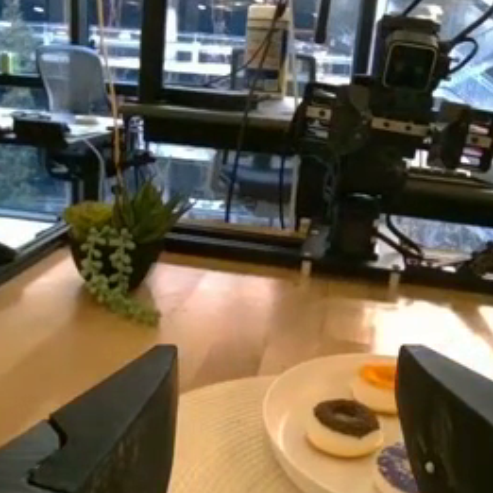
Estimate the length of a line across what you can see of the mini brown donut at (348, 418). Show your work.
Actual size ~ 4.3 cm
Opposite edges: (316, 408), (378, 425)
Apparent size = sqrt((378 - 316)**2 + (425 - 408)**2) = 64 px
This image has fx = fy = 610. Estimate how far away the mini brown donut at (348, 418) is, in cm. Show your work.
Distance from the camera = focal length * actual size / apparent size = 610 * 4.3 / 64 = 41.0 cm
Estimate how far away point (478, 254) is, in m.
0.754
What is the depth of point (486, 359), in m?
0.565
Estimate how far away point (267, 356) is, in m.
0.539
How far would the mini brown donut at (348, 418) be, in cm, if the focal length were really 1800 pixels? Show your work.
Distance from the camera = focal length * actual size / apparent size = 1800 * 4.3 / 64 = 120.9 cm
